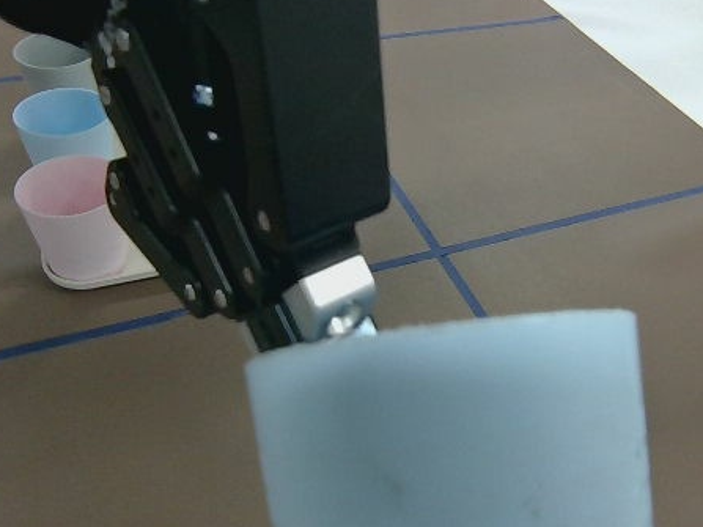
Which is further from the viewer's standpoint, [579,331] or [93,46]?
[93,46]

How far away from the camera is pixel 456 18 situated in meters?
1.012

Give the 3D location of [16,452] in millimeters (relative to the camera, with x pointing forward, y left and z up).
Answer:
(498, 218, -123)

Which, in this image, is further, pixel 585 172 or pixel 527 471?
pixel 585 172

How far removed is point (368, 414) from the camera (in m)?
0.118

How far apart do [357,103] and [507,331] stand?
3.11 inches

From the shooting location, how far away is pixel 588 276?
2.104 feet

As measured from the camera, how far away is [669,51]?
47.37 inches

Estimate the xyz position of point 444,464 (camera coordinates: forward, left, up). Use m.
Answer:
(0.116, -0.015, -0.032)

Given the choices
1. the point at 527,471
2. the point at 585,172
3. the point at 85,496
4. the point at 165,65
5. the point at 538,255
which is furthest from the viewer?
the point at 585,172

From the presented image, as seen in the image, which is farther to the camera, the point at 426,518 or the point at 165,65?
the point at 165,65

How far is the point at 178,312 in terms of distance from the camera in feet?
1.939

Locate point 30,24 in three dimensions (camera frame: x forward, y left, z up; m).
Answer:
(0.209, 0.090, 0.067)

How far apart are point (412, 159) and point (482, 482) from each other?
0.659 m

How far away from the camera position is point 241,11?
0.157 metres

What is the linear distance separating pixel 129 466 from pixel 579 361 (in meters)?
0.433

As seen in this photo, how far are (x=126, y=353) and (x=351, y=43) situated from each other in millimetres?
444

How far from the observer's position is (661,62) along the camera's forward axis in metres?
1.172

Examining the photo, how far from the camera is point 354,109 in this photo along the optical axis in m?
0.172

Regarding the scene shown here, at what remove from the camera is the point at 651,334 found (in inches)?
23.31

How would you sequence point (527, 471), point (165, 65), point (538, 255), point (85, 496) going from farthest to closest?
point (538, 255)
point (85, 496)
point (165, 65)
point (527, 471)

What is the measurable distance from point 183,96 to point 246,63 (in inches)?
1.56

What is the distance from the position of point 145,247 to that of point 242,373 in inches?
12.12
